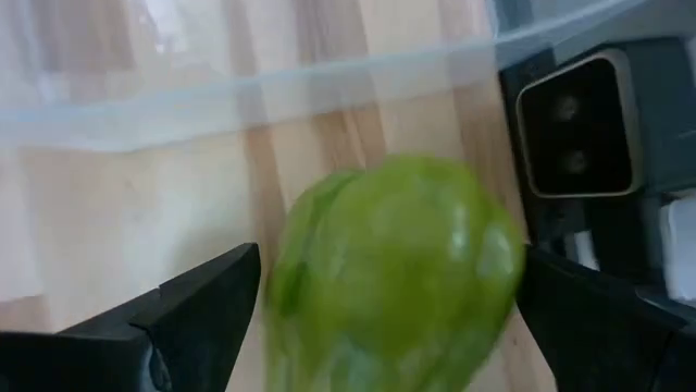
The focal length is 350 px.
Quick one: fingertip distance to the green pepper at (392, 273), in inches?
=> Close to 1.0 inches.
